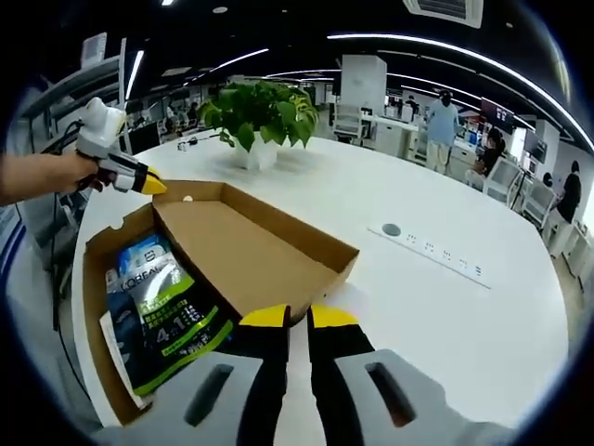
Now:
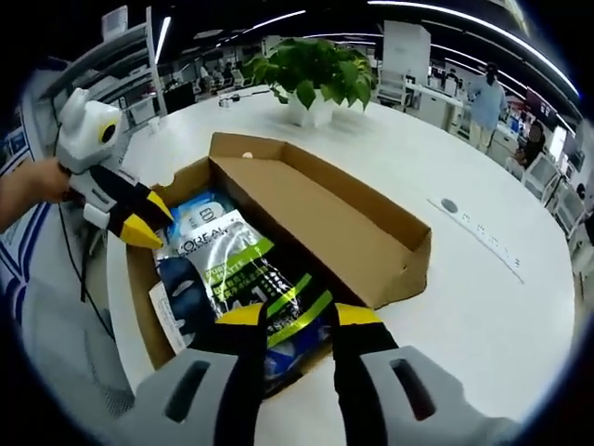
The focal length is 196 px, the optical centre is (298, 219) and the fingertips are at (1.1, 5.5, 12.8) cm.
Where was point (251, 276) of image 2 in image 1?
[174, 308]
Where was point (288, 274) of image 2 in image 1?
[200, 307]
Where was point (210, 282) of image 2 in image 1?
[143, 313]
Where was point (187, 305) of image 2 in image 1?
[125, 330]
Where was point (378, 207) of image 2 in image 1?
[306, 238]
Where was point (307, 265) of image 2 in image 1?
[215, 299]
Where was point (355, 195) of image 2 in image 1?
[286, 229]
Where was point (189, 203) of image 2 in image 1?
[138, 246]
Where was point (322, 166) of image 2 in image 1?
[255, 204]
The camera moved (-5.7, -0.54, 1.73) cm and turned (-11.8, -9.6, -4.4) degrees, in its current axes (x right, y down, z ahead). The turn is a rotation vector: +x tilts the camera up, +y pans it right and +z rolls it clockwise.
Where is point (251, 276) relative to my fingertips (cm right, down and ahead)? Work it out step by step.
Match in image 1: (174, 308)
Lens distortion: too large to triangulate
Estimated depth ~ 16.3 cm
Right of the camera ~ -4.0 cm
Down from the camera ~ 5.0 cm
From the fingertips = (right, down, depth) - fingertips = (-4.0, 5.0, 16.3) - (1.1, 5.5, 12.8) = (-5.1, -0.5, 3.5) cm
Would the fingertips close on that exact spot? no
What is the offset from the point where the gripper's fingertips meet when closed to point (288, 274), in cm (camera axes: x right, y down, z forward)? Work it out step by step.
Match in image 1: (200, 307)
Lens distortion: too large to triangulate
Estimated depth ~ 16.0 cm
Right of the camera = (x - centre x) * depth / focal length = (288 - 298) * 16.0 / 196 = -0.8 cm
Down from the camera = (y - centre y) * depth / focal length = (274 - 219) * 16.0 / 196 = 4.5 cm
From the fingertips = (right, down, depth) - fingertips = (-0.8, 4.5, 16.0) - (1.1, 5.5, 12.8) = (-1.9, -1.0, 3.2) cm
Would the fingertips close on that exact spot? no
